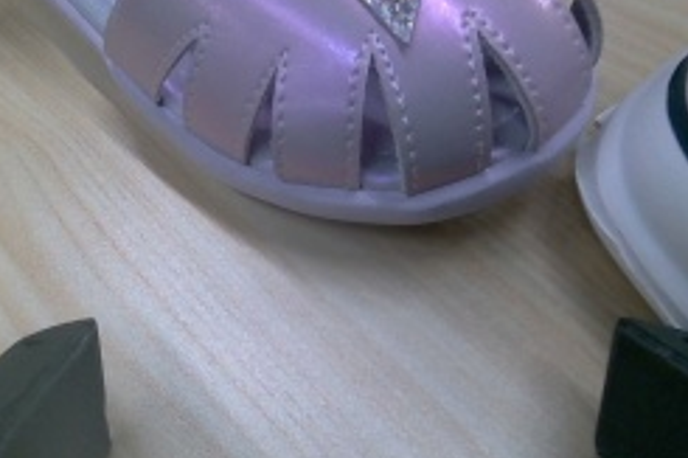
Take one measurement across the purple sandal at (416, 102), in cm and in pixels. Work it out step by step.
Actual span ≈ 9.0 cm
Edge pixels: (122, 102), (593, 102)
Span in the image = 593 − 122 = 471 px
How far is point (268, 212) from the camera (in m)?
0.125
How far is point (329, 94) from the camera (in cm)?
9.9
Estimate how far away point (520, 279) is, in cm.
11.6
